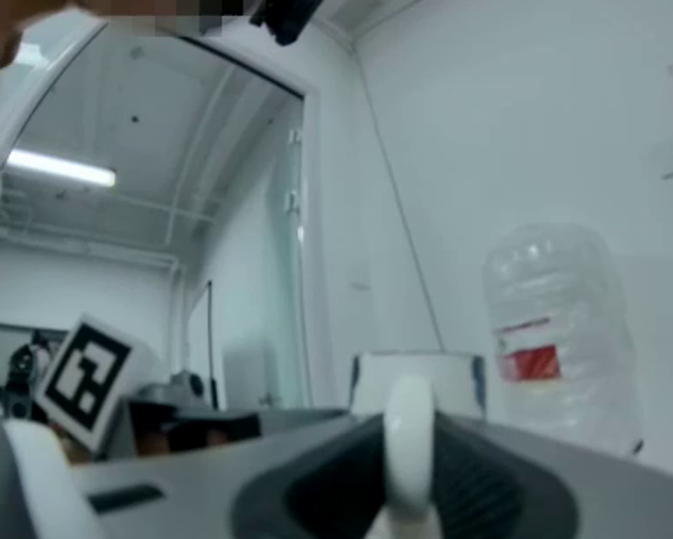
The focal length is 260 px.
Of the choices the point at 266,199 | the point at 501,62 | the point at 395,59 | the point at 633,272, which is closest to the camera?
the point at 633,272

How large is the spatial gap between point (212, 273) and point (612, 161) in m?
3.471

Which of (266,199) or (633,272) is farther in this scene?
(266,199)

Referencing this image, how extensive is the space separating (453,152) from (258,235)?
5.334 ft

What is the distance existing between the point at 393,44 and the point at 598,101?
1.138 meters

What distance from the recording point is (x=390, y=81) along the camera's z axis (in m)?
1.120

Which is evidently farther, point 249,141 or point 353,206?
point 249,141

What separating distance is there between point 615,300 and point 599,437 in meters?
0.218

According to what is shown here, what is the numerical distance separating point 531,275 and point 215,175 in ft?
10.775

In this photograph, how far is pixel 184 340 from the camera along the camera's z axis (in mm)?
3583

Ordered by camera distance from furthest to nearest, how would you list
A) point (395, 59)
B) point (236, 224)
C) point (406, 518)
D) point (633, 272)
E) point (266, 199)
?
point (236, 224) > point (266, 199) > point (395, 59) > point (633, 272) > point (406, 518)

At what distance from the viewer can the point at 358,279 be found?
93.7 centimetres

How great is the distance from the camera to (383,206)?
3.232ft

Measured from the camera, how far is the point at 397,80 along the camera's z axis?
1082 millimetres

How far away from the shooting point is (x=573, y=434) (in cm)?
24.4

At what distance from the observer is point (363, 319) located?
2.898 ft

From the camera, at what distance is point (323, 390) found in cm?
72.1

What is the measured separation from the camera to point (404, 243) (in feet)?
2.860

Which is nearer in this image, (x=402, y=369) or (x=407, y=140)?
(x=402, y=369)

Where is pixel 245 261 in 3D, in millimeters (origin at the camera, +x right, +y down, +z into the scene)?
(-748, -68, 2221)

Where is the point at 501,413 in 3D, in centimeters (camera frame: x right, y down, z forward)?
(39.6, 36.4, 52.0)

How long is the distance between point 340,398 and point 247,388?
1417 mm

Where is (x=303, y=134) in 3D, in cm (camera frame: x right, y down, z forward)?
(-14.7, -54.0, 103.7)
